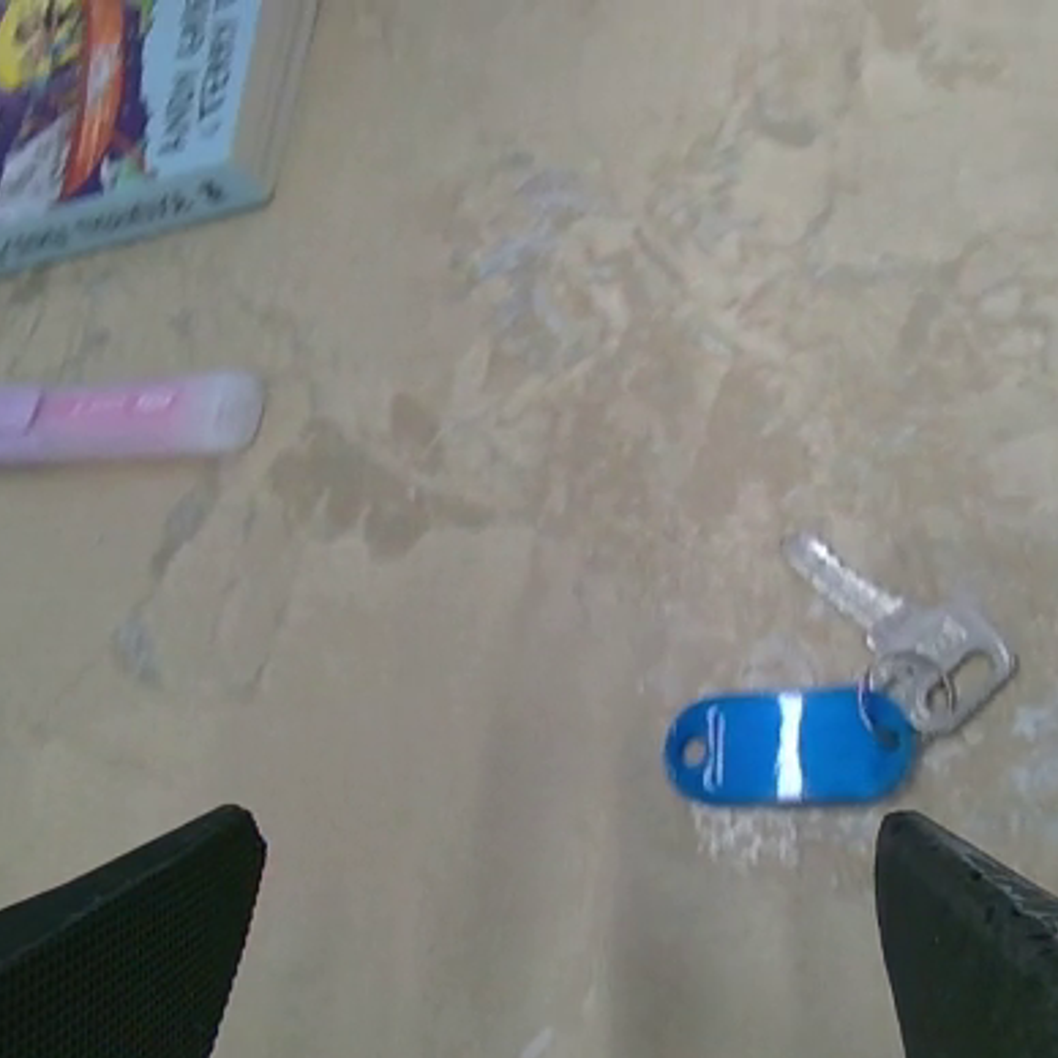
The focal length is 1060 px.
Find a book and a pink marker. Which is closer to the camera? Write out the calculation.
Book: at (53, 124), depth ~ 35.8 cm
Pink marker: at (99, 418), depth ~ 30.1 cm
Depths: 30.1 < 35.8
Closer: pink marker
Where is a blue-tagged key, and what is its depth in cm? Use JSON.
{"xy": [789, 751], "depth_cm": 20.4}
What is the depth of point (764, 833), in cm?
20.4
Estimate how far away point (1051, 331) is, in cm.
21.8
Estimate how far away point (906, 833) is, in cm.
13.8
